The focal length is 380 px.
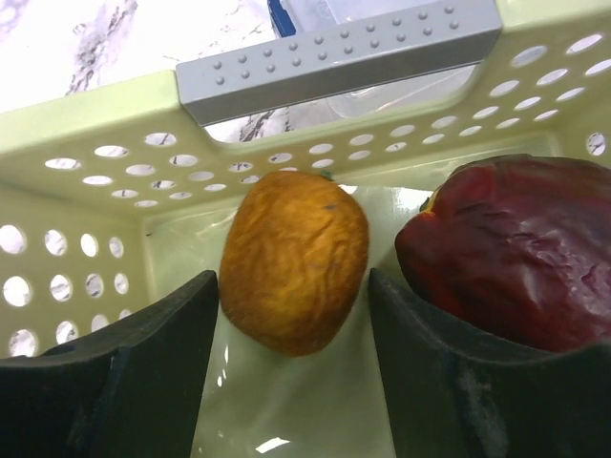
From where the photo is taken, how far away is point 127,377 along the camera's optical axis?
75 millimetres

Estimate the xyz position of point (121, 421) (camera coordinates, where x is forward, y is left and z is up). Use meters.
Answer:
(0.072, 0.036, -0.037)

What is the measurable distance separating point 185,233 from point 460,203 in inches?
4.69

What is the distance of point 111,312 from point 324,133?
0.102m

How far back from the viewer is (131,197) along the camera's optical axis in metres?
0.141

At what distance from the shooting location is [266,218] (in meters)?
0.127

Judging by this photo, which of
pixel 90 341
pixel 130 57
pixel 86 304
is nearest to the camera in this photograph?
pixel 90 341

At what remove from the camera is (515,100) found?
0.125 meters

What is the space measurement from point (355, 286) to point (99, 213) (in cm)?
9.9

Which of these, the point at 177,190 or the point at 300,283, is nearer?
the point at 300,283

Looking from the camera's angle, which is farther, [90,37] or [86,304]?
[90,37]

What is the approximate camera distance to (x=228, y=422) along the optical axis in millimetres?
161

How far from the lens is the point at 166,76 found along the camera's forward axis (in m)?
0.092

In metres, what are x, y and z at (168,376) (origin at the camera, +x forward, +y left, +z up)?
(0.096, 0.036, -0.037)

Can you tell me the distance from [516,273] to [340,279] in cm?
5.2

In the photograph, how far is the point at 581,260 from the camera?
9.2 centimetres

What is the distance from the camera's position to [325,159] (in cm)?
14.6

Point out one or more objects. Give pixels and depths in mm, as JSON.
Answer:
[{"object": "grey studded bar", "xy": [339, 52], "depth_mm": 88}]
